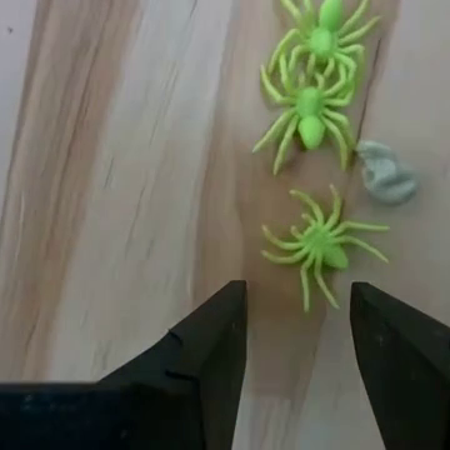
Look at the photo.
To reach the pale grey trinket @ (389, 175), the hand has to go right.
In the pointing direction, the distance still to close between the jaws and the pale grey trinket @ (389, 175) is 13 mm.
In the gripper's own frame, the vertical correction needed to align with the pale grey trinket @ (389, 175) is 31 mm up.
